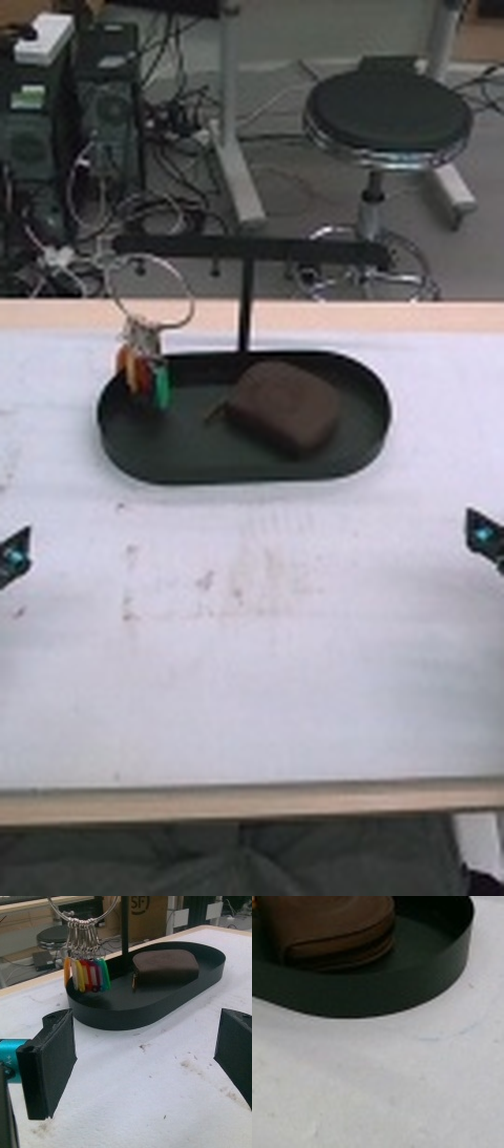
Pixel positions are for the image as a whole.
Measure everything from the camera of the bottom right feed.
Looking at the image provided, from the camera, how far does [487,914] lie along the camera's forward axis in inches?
14.45

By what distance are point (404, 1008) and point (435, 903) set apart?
0.371 ft

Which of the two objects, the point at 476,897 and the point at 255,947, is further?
the point at 476,897

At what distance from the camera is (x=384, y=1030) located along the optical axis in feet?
0.863

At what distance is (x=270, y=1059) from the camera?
0.246 meters

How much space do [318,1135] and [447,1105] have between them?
2.39 inches

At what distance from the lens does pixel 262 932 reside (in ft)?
1.153

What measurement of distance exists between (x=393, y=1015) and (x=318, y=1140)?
0.312 feet

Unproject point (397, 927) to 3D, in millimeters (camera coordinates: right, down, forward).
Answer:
(13, -67, 349)

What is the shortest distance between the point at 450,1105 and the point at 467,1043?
4.4 centimetres

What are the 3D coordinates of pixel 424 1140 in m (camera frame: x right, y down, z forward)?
(0.019, 0.051, 0.206)

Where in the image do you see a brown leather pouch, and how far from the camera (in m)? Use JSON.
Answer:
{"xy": [329, 916], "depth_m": 0.306}

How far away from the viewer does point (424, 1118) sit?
21.5 cm

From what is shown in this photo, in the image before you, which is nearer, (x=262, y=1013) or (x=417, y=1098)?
(x=417, y=1098)

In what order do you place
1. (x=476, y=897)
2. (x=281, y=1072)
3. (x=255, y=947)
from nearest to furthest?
(x=281, y=1072)
(x=255, y=947)
(x=476, y=897)

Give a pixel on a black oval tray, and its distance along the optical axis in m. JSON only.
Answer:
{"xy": [406, 987], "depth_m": 0.267}

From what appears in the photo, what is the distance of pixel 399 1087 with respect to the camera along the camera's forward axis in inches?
9.05

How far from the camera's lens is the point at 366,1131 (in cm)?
20.9

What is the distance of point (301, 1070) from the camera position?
9.44 inches
